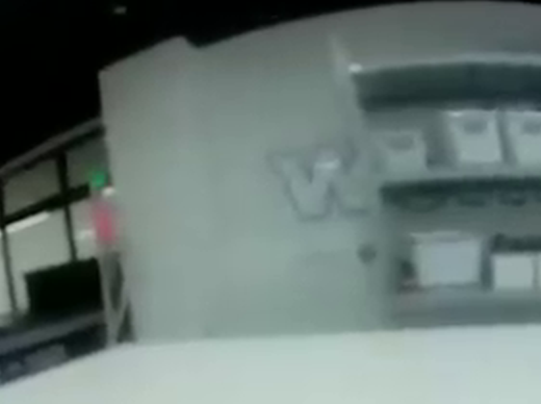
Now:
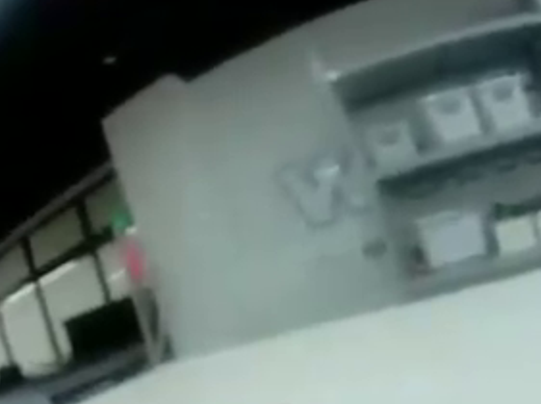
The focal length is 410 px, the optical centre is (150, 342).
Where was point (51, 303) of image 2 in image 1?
[15, 252]
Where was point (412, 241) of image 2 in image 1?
[405, 254]
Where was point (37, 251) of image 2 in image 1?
[9, 196]
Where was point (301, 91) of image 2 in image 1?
[315, 79]
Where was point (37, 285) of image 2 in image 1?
[4, 232]
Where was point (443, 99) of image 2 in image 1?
[468, 117]
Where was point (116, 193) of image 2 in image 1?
[100, 150]
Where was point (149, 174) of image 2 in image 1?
[138, 135]
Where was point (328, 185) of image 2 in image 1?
[324, 180]
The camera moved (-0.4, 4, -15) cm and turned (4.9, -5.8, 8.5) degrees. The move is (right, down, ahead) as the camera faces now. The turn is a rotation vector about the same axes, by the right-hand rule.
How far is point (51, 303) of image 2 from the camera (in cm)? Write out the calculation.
In image 1: (15, 252)
Lens distortion: too large to triangulate
Estimated depth ≈ 443.0 cm
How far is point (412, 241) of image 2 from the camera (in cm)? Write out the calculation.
In image 1: (405, 254)
Lens distortion: too large to triangulate
Estimated depth ≈ 190.2 cm
